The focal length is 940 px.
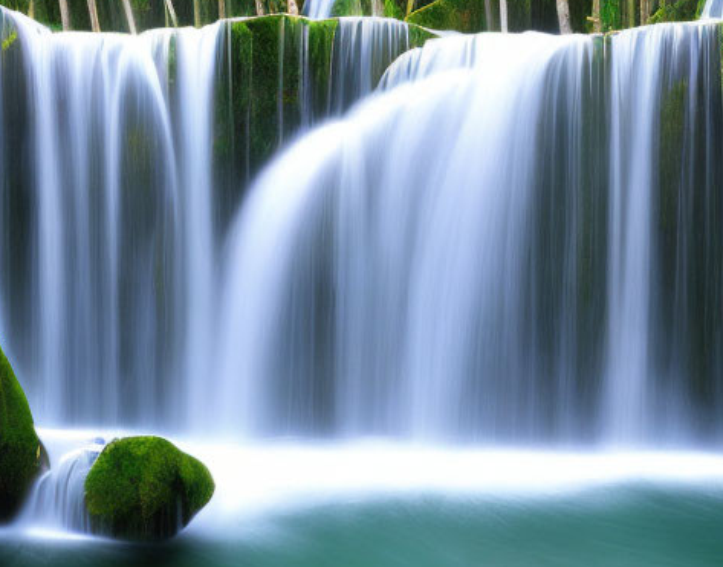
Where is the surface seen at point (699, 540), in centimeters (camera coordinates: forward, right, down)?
(562, 190, 145)

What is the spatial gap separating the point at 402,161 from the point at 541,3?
936 cm

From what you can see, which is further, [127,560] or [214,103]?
[214,103]

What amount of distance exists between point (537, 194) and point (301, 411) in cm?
268

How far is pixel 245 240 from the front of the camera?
28.0ft

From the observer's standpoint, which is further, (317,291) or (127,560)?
(317,291)

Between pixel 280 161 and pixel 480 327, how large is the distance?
2456mm

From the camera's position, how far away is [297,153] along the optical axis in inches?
342

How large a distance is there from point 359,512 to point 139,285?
345 cm

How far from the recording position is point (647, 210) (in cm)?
774

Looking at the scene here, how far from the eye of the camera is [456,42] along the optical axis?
28.5 feet

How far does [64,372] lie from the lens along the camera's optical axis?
810cm

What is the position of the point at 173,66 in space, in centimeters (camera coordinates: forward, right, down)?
(881, -181, -209)

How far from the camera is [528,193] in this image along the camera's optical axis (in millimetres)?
7927

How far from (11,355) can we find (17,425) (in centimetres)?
310

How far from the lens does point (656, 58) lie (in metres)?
7.71

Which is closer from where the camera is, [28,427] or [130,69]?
[28,427]

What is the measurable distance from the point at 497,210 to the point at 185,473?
387cm

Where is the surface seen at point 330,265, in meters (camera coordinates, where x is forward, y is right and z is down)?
(8.20, -0.28, -0.16)

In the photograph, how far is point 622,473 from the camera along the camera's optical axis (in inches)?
278

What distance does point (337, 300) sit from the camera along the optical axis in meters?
8.18
